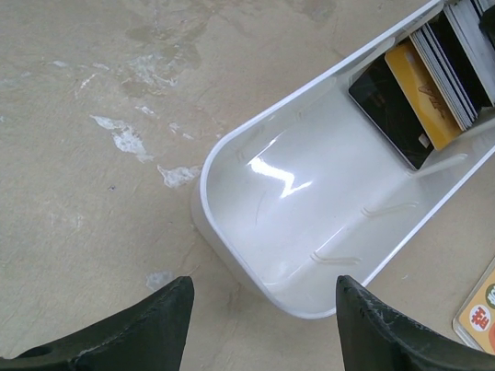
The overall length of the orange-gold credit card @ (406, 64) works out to 86 mm.
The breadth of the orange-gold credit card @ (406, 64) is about 24 mm.
